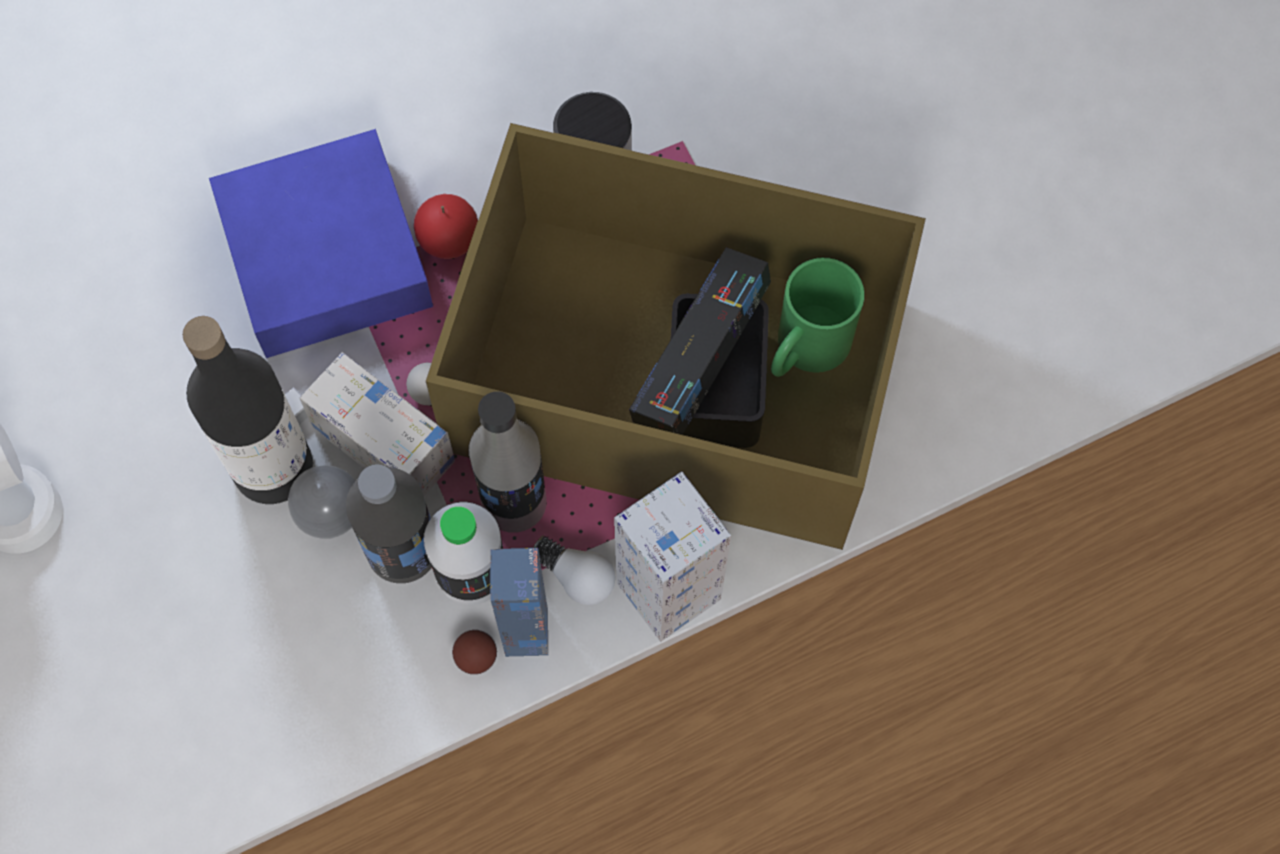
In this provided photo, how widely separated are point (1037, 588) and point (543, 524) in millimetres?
1002

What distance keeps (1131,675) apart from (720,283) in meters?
1.053

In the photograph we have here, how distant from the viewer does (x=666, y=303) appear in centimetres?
177.1

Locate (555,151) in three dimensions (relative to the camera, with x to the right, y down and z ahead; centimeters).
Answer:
(-7.6, -24.9, 166.4)

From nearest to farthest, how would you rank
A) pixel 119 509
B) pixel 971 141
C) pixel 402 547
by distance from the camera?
1. pixel 402 547
2. pixel 119 509
3. pixel 971 141

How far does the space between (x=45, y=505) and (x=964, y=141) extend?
3.117ft

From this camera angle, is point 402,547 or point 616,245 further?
point 616,245

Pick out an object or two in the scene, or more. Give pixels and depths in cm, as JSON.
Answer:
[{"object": "bottle", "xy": [462, 551], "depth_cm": 156.4}, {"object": "ball", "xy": [474, 652], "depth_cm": 161.1}]

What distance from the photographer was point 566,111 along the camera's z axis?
5.660 ft

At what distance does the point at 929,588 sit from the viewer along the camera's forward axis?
246.8 centimetres

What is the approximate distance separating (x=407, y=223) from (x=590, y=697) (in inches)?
34.67

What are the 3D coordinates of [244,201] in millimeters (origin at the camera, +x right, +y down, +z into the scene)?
(-376, -214, 1748)

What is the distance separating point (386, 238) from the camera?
173.4 cm

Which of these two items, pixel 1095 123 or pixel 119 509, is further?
pixel 1095 123

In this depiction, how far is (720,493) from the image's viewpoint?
1629 millimetres

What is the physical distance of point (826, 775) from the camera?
2377mm

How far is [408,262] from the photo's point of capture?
172.5cm

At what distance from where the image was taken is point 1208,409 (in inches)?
100.92
